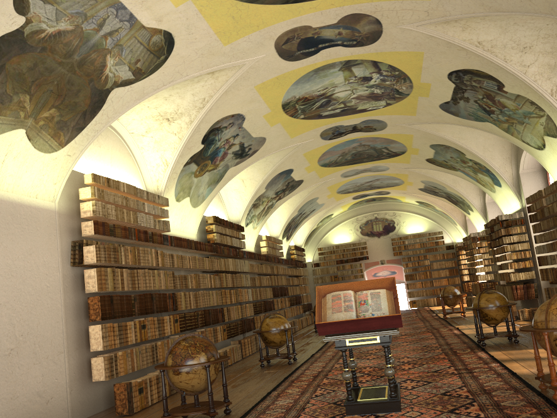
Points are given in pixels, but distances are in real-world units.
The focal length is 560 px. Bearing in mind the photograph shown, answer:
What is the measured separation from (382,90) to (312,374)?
27.6 ft

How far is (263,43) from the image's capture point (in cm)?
1226

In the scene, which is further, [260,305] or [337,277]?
[337,277]

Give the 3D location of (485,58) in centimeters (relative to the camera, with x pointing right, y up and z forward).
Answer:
(475, 344, 1295)

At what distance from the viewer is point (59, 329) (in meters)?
10.2

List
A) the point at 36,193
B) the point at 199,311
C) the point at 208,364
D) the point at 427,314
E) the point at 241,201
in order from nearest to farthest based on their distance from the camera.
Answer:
the point at 208,364, the point at 36,193, the point at 199,311, the point at 241,201, the point at 427,314

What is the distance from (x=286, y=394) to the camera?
1070 centimetres

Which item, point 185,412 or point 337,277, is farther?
point 337,277

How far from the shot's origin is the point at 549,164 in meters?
16.1

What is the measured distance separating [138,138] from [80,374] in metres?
6.21

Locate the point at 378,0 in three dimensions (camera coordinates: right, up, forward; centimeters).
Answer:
(198, 414, 1114)

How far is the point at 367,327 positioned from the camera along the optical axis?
8.26 m

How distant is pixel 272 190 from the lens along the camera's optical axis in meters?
24.0

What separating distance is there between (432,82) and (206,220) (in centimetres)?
843

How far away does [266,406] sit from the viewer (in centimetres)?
975

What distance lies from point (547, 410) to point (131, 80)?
352 inches

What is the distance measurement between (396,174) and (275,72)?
16.4m

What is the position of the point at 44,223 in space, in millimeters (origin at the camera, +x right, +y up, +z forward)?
(-4352, -263, 10252)

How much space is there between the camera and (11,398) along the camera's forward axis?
8.69 metres

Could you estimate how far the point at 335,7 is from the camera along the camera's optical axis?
37.2ft

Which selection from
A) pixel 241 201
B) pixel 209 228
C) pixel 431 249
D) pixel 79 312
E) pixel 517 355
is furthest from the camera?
pixel 431 249

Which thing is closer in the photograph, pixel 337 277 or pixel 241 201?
pixel 241 201

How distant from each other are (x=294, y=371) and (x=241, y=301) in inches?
280
